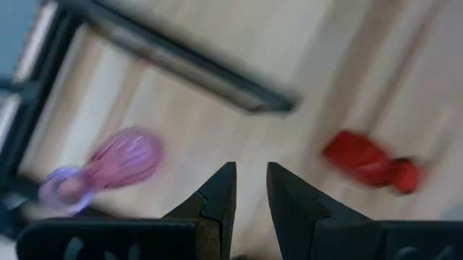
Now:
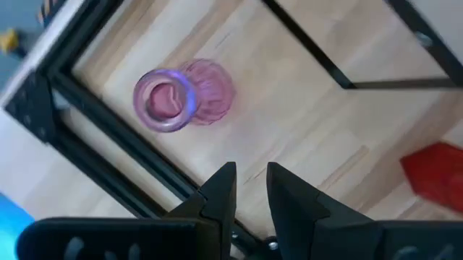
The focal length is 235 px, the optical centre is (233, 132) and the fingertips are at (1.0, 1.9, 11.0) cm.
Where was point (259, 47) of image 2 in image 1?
[169, 104]
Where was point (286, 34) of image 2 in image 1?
[188, 88]
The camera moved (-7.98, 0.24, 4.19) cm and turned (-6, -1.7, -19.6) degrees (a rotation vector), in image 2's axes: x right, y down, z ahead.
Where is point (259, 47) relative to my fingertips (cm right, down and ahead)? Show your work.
Same point in image 1: (169, 104)
Lens distortion: small
Corrected for the turn = (169, 104) rotated by (6, 1.7, 19.6) degrees = (192, 60)
Shift in x = 192 - 259 = -67 px
Pixels from centre = 192 - 233 = -41 px
Depth = (focal length · move right - pixels from centre · move ahead) / shift = (235 · (-7.98) - (-41) · 4.19) / (-67) = (-1875.3 - (-171.79)) / (-67) = -1703.51 / (-67) = 25.4 cm
Right of the camera = (x - centre x) · depth / focal length = (259 - 233) · 25.4 / 235 = 2.8 cm
Down from the camera = (y - centre y) · depth / focal length = (47 - 132) · 25.4 / 235 = -9.2 cm
Offset = (right, down, depth) - fingertips = (2.8, -9.2, 25.4) - (1.0, 1.9, 11.0) = (1.8, -11.1, 14.4) cm
Is that point where the fingertips would close? no
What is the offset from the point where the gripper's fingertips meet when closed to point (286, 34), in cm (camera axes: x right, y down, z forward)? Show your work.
Same point in image 1: (188, 88)
Lens distortion: small
Corrected for the turn = (188, 88) rotated by (6, 1.7, 19.6) degrees = (216, 51)
Shift in x = 216 - 286 = -70 px
Pixels from centre = 216 - 233 = -17 px
Depth = (focal length · move right - pixels from centre · move ahead) / shift = (235 · (-7.98) - (-17) · 4.19) / (-70) = (-1875.3 - (-71.23)) / (-70) = -1804.07 / (-70) = 25.8 cm
Right of the camera ≈ 6.0 cm
Down from the camera ≈ -10.9 cm
Offset = (right, down, depth) - fingertips = (6.0, -10.9, 25.8) - (1.0, 1.9, 11.0) = (5.0, -12.8, 14.8) cm
Is that point where the fingertips would close? no
